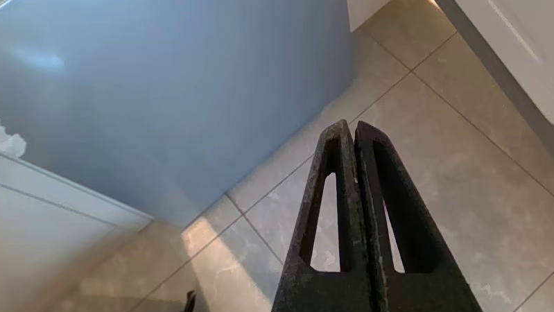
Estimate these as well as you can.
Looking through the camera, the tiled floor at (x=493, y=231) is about 1088 mm away.
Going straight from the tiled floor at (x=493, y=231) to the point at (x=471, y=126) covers 288 mm.
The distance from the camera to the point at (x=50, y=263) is 1098 mm.
